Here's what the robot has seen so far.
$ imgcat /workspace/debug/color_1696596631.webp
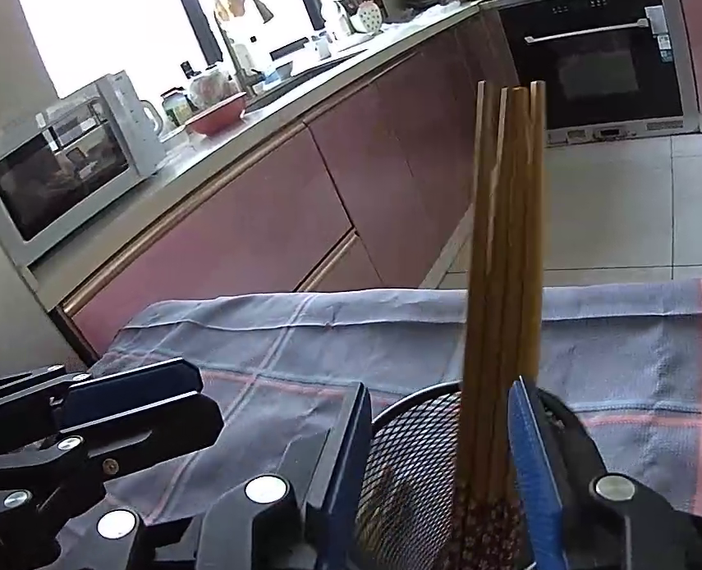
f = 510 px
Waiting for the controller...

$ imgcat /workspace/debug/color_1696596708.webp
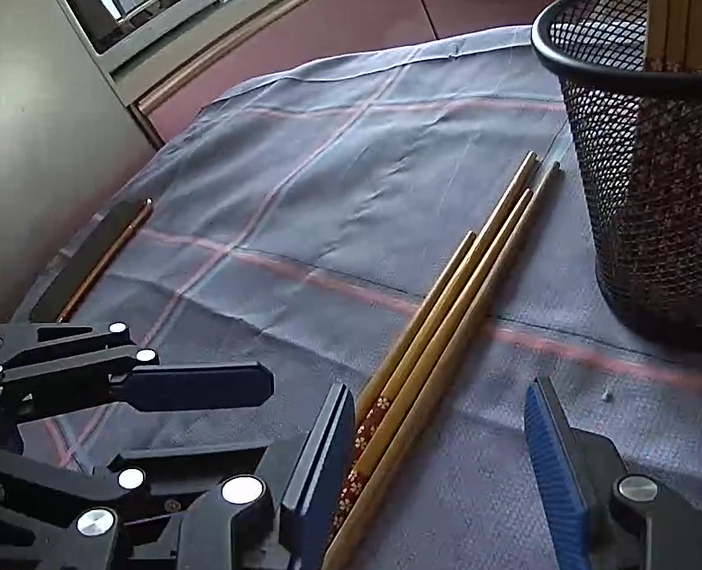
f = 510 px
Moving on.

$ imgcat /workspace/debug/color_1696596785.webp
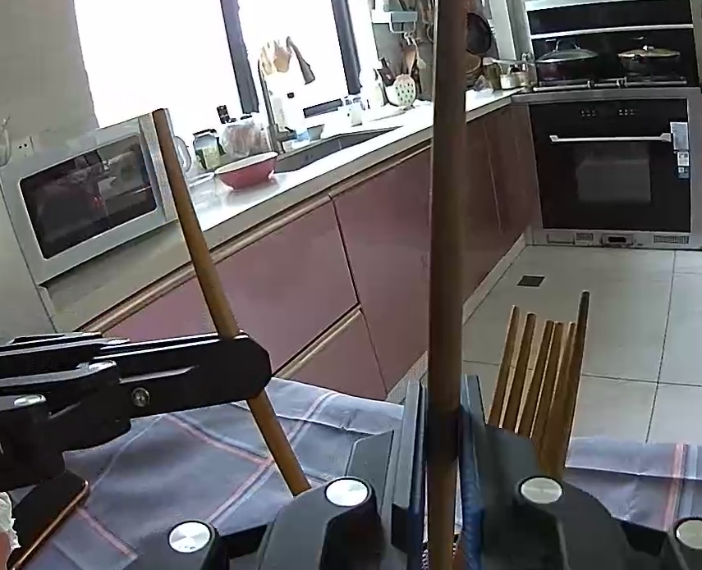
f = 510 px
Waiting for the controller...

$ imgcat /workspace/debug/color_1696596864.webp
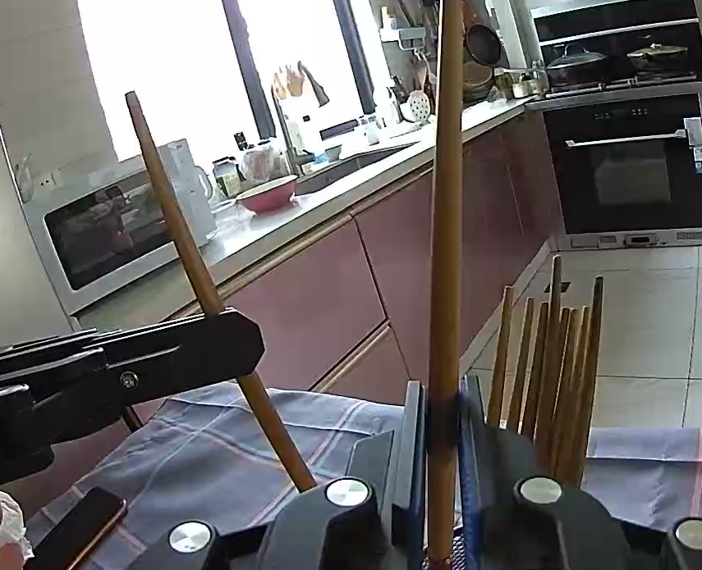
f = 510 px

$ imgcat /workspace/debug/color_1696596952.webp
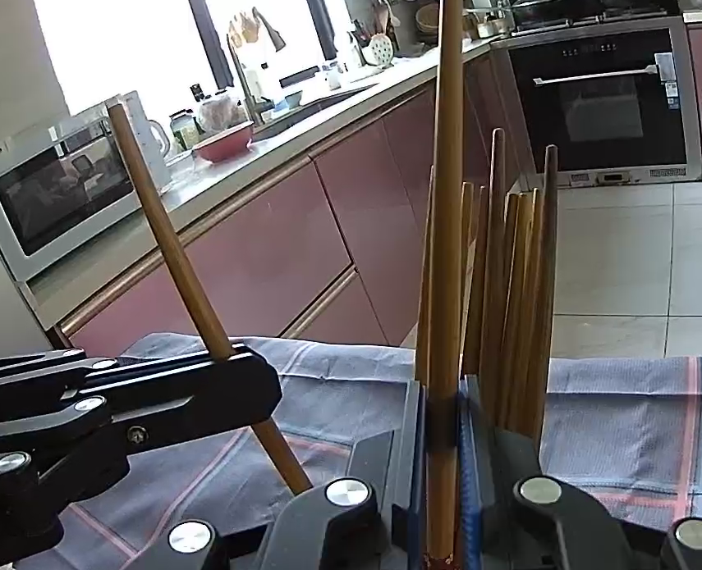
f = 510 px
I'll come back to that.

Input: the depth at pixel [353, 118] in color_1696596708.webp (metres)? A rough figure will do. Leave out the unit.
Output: 0.4
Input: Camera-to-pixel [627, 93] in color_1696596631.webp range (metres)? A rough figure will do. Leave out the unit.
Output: 1.9
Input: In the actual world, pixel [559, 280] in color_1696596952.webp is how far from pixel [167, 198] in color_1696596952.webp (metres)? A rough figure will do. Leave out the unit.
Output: 1.3
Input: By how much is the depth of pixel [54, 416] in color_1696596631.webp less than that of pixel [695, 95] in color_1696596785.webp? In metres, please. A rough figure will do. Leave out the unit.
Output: 1.5
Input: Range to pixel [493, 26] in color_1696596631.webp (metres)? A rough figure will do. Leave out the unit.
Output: 2.0
